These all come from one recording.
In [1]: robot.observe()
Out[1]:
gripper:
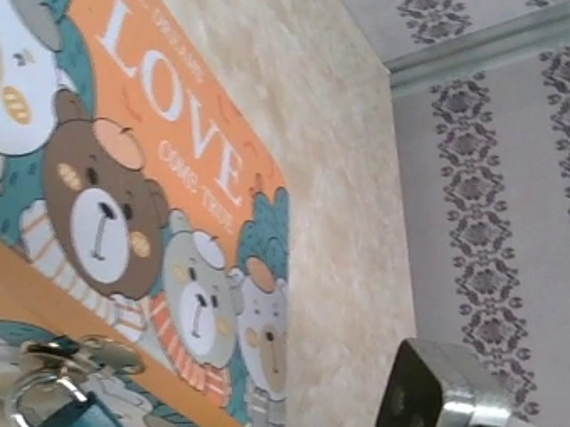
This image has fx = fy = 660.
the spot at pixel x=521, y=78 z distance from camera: 86.6 cm
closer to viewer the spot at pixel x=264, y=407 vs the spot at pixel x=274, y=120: the spot at pixel x=264, y=407
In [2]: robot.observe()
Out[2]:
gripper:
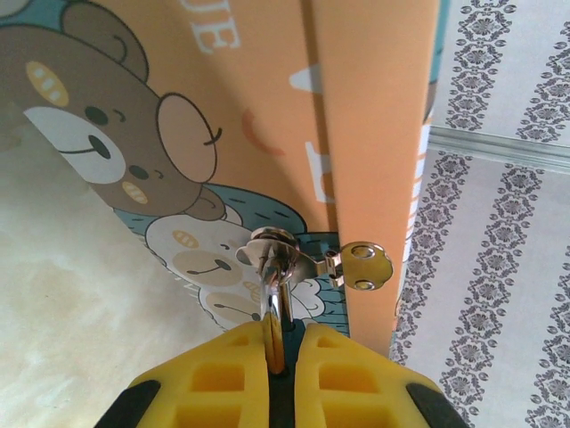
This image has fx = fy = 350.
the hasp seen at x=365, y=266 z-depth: 8.0 cm
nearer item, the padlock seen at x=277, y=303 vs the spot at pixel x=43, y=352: the padlock seen at x=277, y=303
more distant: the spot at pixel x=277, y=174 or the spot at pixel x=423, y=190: the spot at pixel x=423, y=190
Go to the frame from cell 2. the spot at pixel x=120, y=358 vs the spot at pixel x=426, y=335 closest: the spot at pixel x=120, y=358
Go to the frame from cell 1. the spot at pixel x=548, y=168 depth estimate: 81.6 cm
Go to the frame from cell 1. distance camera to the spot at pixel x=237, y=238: 24.5 cm
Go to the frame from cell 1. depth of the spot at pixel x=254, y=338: 23.7 cm
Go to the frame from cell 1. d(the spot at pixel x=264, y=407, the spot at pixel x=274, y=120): 30.4 cm
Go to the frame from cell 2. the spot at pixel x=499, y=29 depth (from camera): 51.9 cm
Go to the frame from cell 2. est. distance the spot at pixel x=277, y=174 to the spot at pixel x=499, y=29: 62.1 cm
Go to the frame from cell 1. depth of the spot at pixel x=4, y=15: 15.7 cm
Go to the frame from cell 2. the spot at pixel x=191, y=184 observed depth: 8.1 cm
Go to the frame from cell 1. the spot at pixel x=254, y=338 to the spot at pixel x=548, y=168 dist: 66.7 cm
